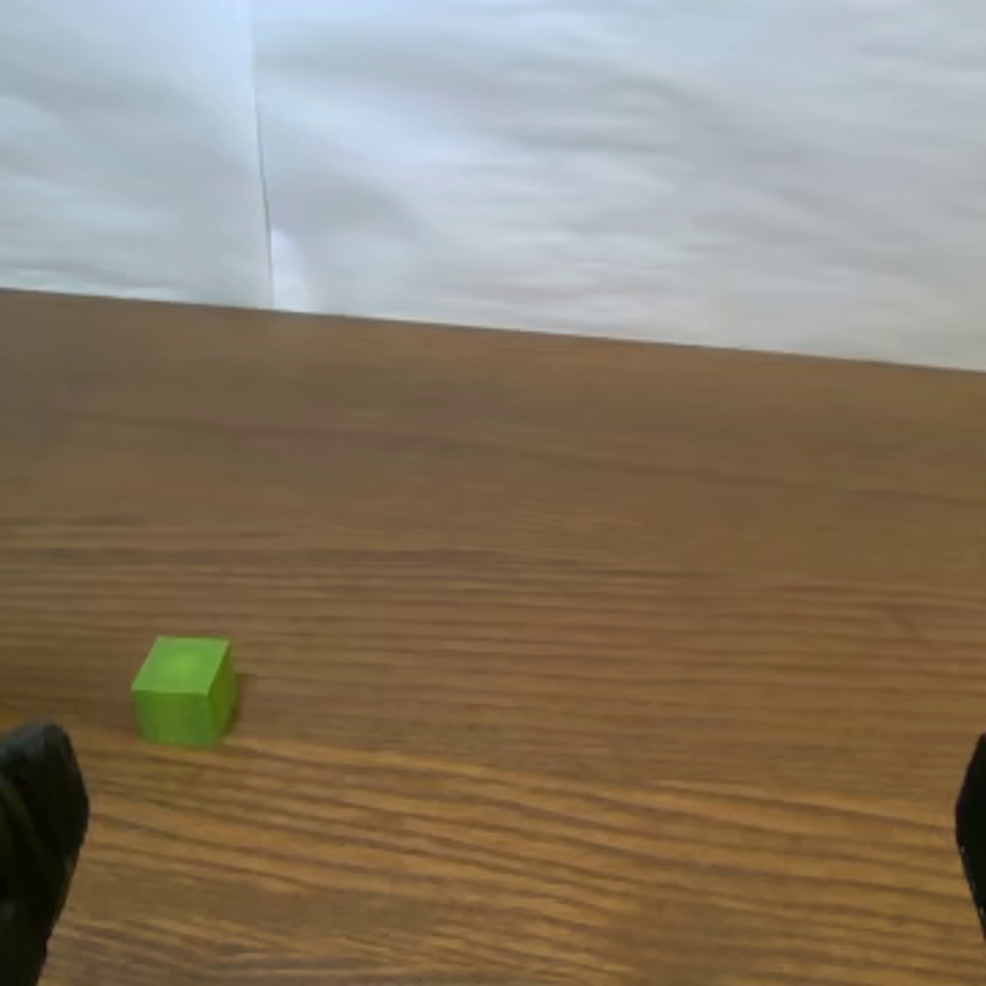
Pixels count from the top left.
end effector advance needed to reach the green cube - 16.4 centimeters
the green cube horizontal offset from tool tip - 11.8 centimeters left
